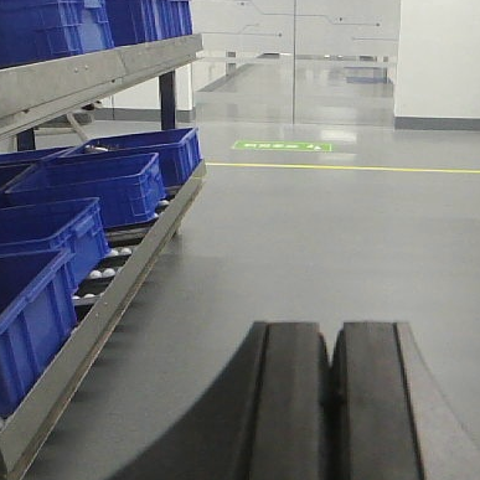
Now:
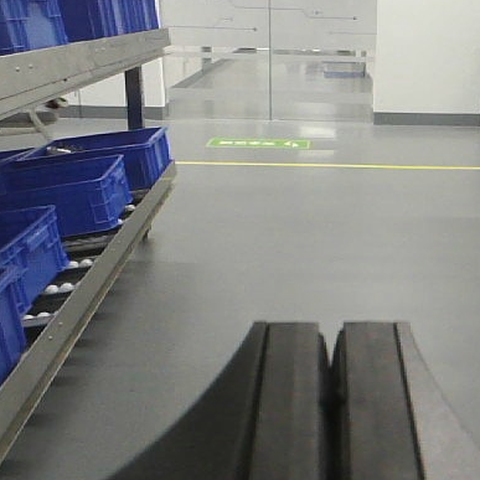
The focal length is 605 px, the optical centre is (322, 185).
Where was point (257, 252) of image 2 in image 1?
[281, 248]
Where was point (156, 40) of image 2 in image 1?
[191, 45]
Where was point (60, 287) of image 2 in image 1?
[102, 272]
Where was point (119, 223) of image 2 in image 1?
[155, 217]
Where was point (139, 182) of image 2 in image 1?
[172, 180]
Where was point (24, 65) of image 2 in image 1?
[81, 66]
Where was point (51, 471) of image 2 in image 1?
[93, 442]
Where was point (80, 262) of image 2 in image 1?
[120, 250]
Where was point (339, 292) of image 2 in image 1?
[360, 287]
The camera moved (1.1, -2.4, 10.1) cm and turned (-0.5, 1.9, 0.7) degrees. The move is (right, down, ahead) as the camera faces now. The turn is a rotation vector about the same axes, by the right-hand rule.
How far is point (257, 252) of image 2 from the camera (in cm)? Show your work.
Match in image 1: (281, 248)
Lens distortion: small
Corrected for the turn = (281, 248) rotated by (0.5, -1.9, -0.7) degrees = (262, 243)
Disparity in y = 243 - 252 = -9 px, too small to triangulate
Depth ~ 254.4 cm
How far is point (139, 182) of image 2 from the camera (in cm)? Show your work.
Match in image 1: (172, 180)
Lens distortion: small
Corrected for the turn = (172, 180) rotated by (0.5, -1.9, -0.7) degrees = (150, 177)
Disparity in x = 150 - 139 = 11 px
Pixels from centre = 150 - 322 = -172 px
Depth = (focal length * move right - pixels from centre * move ahead) / disparity = (605 * 1.1 - (-172) * 10.1) / 11 = (665.5 - (-1737.2)) / 11 = 2402.7 / 11 = 218.4 cm
